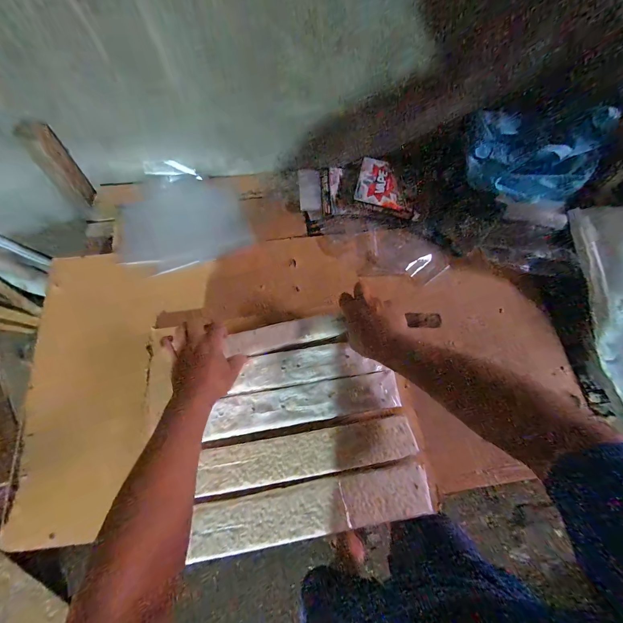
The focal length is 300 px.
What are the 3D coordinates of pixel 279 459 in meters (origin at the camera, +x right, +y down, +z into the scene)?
(-0.050, 0.230, 0.463)

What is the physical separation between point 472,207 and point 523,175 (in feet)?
0.317

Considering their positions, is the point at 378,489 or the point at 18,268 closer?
the point at 378,489

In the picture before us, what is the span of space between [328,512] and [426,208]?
61.3 cm

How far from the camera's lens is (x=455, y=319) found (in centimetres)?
61.8

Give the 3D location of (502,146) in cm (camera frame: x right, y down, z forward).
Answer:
(36.9, -31.9, 57.5)

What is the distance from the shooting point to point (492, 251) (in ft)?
2.100

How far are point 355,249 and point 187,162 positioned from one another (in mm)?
429

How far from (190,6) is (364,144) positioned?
0.397 metres

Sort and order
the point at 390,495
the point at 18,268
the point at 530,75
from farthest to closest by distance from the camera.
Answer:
the point at 18,268
the point at 530,75
the point at 390,495

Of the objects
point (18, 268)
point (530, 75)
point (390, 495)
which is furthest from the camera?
point (18, 268)

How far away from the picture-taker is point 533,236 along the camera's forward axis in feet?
1.959

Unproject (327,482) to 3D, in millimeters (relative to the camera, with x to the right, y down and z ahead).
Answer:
(24, 264, 457)

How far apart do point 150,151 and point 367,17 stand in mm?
490

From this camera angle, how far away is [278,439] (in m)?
0.473

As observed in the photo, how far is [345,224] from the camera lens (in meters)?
0.661

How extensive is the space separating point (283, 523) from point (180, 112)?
2.439ft

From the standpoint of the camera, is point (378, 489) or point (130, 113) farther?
point (130, 113)

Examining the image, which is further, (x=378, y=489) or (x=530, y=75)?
(x=530, y=75)

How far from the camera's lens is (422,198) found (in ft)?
2.169

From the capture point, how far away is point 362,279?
62.4cm

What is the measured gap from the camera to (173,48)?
1.554 ft

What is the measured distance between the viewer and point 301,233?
0.688 meters
